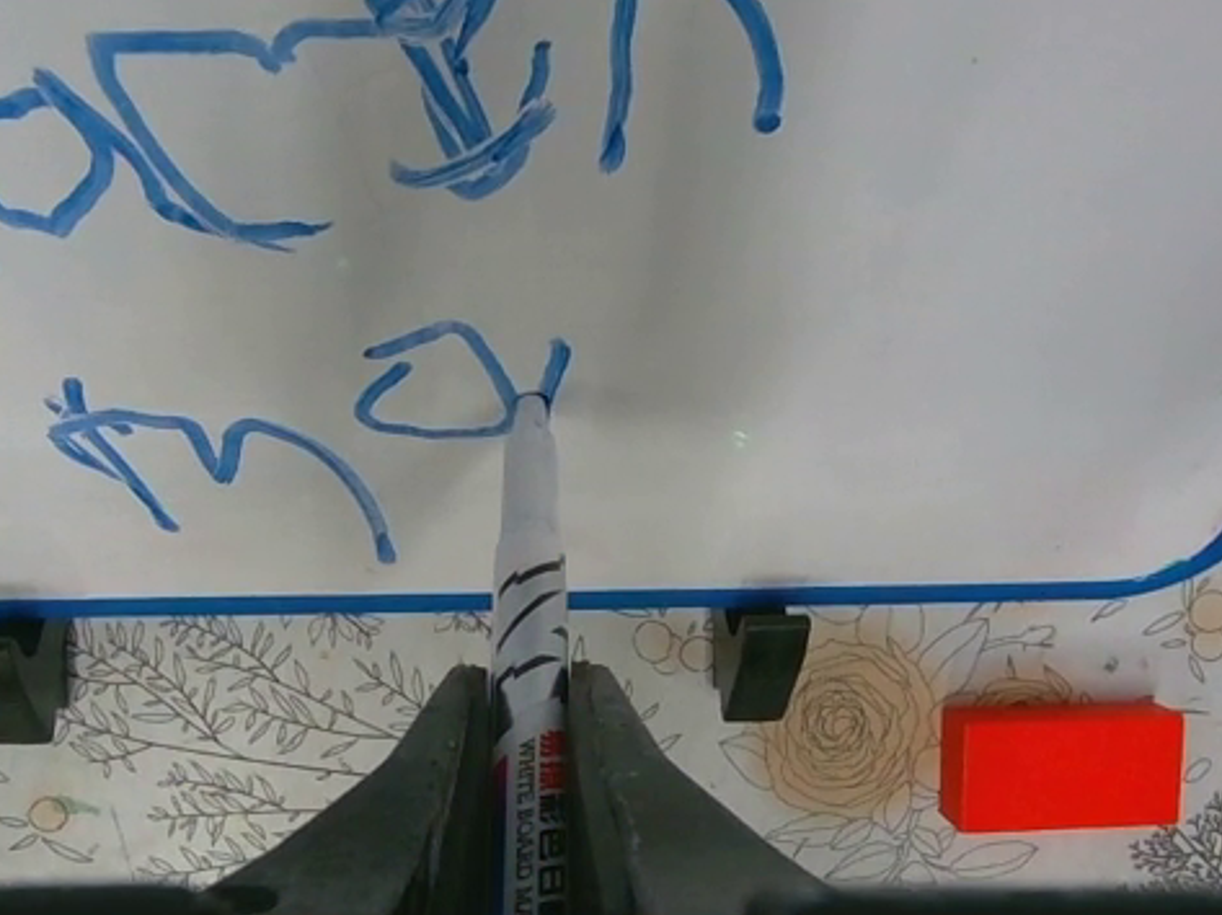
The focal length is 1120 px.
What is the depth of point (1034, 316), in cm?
16.4
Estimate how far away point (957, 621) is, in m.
0.25
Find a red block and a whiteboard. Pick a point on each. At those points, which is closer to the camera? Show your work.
Red block: at (1076, 766), depth ≈ 24.3 cm
Whiteboard: at (27, 257), depth ≈ 15.3 cm
Compare the depths: 15.3 < 24.3
Closer to the camera: whiteboard
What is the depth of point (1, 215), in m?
0.15
